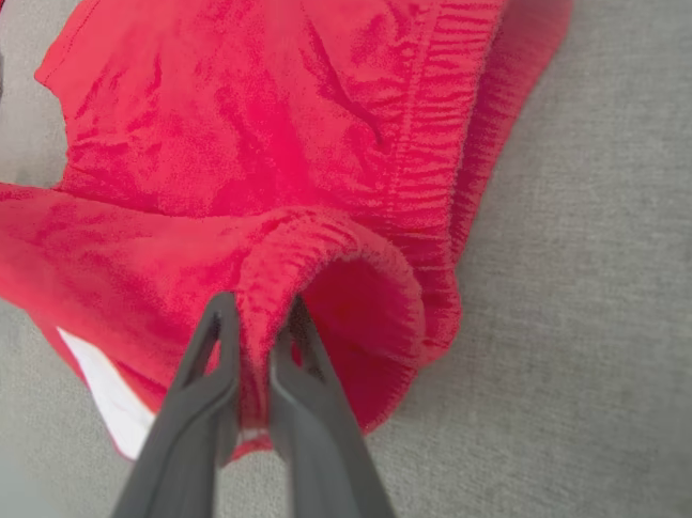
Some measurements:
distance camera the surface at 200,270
Approximately 13.5cm.
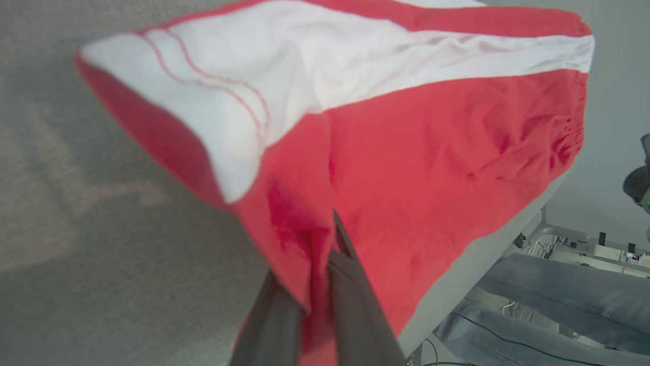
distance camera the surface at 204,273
Approximately 13.5cm.
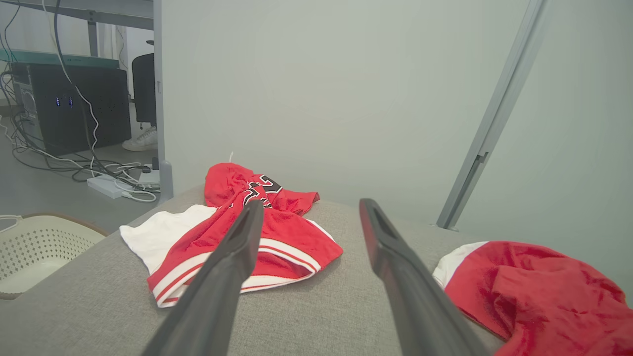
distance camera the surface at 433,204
Approximately 76.9cm.
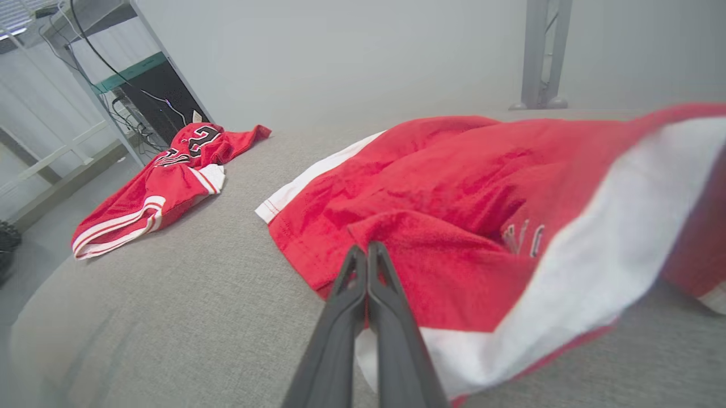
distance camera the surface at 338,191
Approximately 26.2cm.
